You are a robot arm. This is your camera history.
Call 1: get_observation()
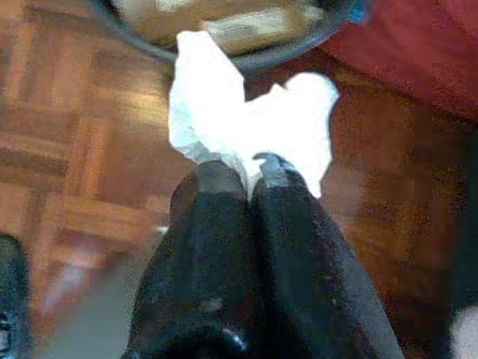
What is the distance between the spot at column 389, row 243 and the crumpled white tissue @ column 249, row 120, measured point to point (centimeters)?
60.1 centimeters

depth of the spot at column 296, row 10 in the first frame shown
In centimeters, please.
47.3 centimeters

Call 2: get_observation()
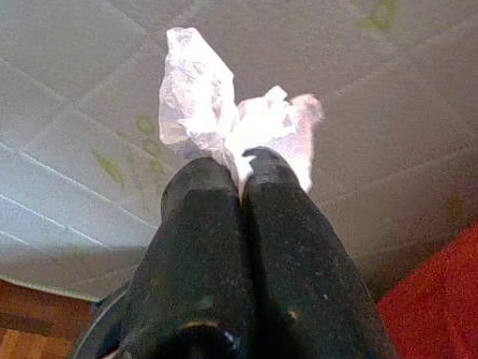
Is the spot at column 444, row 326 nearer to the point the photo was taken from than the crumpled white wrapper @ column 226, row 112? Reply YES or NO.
NO

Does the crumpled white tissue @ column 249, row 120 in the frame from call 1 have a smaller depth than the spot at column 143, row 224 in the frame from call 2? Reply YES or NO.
YES

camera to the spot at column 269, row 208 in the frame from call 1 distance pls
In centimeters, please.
7.0 centimeters

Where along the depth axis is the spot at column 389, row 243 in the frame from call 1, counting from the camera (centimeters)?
64.9 centimeters

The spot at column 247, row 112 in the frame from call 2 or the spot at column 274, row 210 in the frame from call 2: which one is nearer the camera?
the spot at column 274, row 210 in the frame from call 2

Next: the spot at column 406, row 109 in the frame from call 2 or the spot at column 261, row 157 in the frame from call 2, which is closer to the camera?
the spot at column 261, row 157 in the frame from call 2

